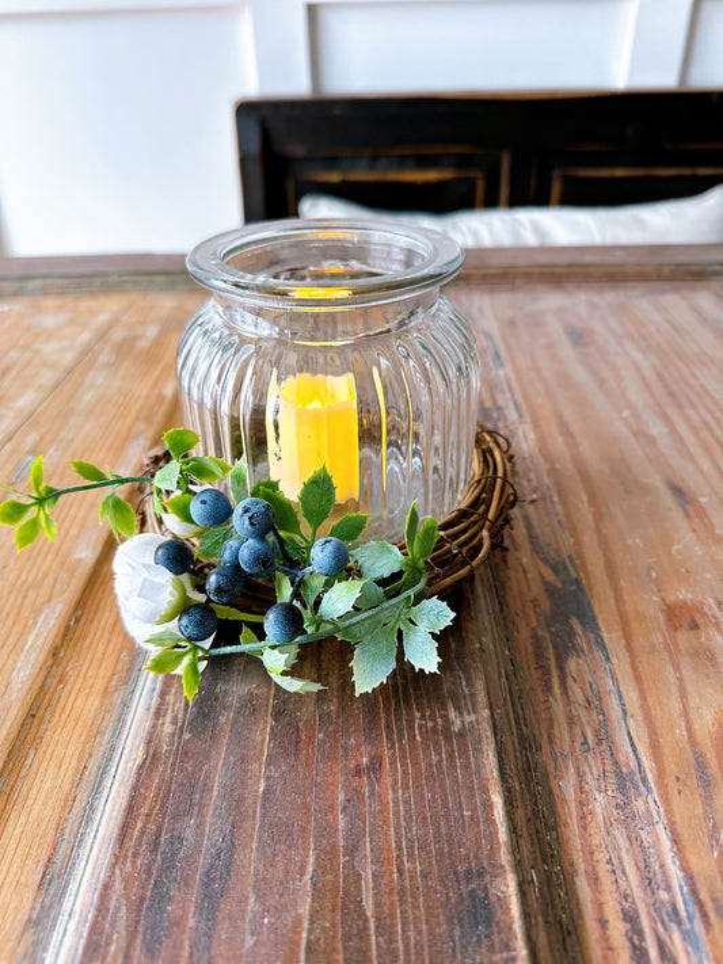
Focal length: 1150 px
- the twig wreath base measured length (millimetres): 150
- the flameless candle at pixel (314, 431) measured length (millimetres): 52
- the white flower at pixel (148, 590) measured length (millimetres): 41
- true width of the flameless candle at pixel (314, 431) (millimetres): 37
